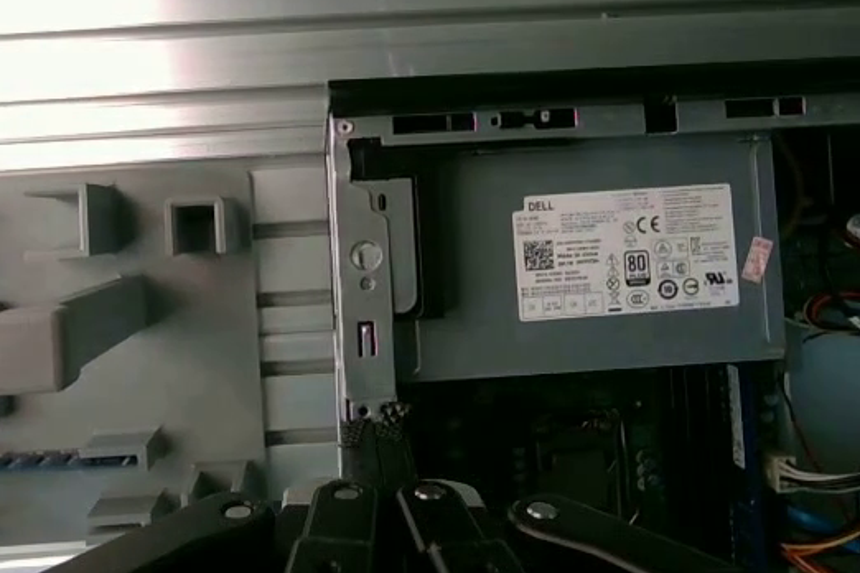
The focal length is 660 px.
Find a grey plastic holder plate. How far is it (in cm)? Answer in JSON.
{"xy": [180, 377], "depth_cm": 36.8}
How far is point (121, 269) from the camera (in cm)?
36.9
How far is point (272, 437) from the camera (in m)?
0.375
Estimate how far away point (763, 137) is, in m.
0.224
